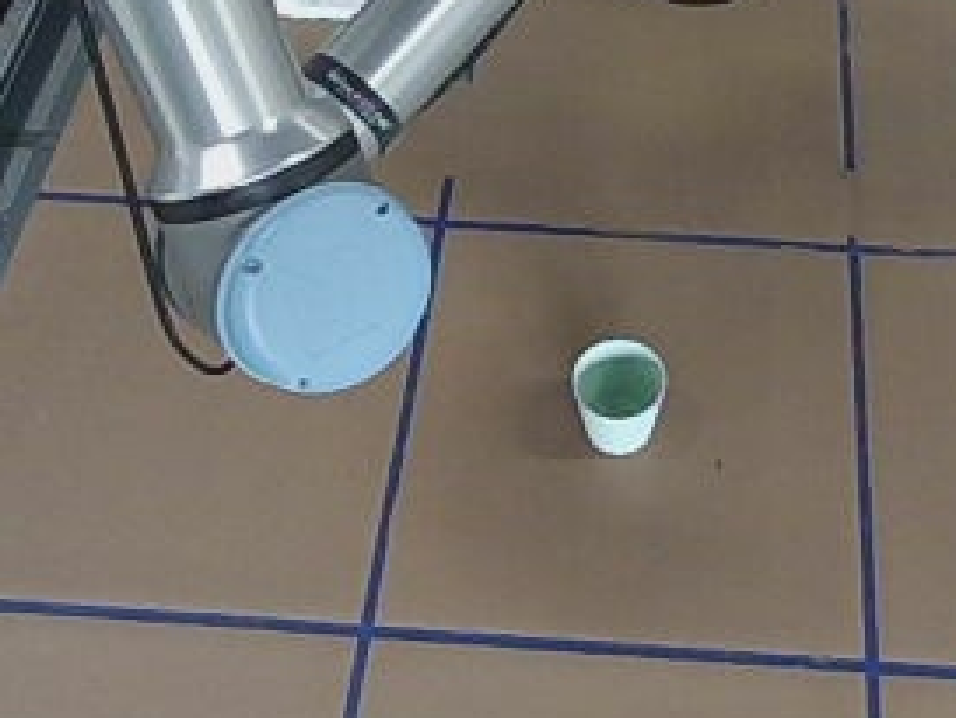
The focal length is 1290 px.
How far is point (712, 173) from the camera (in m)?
1.29
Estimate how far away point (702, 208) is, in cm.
126.7
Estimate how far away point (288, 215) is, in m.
0.65
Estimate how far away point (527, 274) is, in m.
1.22
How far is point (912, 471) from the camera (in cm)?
110.3
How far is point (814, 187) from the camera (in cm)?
127.8
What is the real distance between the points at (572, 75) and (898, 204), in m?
0.37
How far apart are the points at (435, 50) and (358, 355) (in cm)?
25.3
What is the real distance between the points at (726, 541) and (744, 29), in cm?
59.0
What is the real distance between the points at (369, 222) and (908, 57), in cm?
86.1
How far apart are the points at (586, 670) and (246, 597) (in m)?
0.28
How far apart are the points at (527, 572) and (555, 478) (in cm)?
8.6
